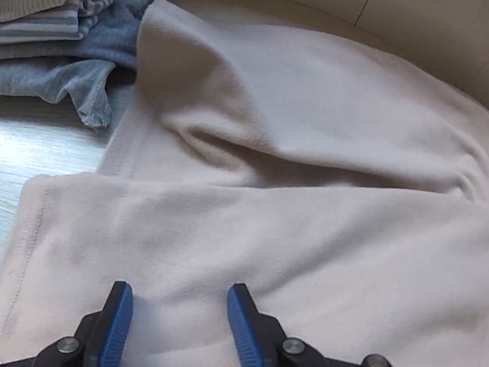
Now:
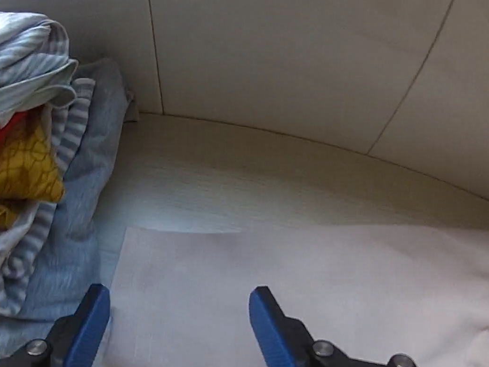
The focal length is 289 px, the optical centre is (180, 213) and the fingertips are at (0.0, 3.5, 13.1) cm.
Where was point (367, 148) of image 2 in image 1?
[354, 18]
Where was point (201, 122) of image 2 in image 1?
out of view
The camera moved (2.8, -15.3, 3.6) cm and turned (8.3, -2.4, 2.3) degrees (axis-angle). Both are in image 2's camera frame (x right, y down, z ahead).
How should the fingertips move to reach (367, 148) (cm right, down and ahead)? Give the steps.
Same point in image 1: (354, 18)
Lens distortion: too large to triangulate
Estimated depth ≈ 21.1 cm
Right of the camera ≈ 16.4 cm
Down from the camera ≈ -5.7 cm
From the fingertips = (right, down, depth) - fingertips = (16.4, -5.7, 21.1) - (0.0, 3.5, 13.1) = (16.4, -9.2, 8.0) cm
Between the fingers? no
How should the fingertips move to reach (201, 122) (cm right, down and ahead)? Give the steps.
Same point in image 1: out of view, so can't triangulate
Estimated depth ≈ 23.7 cm
Right of the camera ≈ 1.7 cm
Down from the camera ≈ -7.7 cm
From the fingertips = (right, down, depth) - fingertips = (1.7, -7.7, 23.7) - (0.0, 3.5, 13.1) = (1.7, -11.2, 10.6) cm
Between the fingers? no
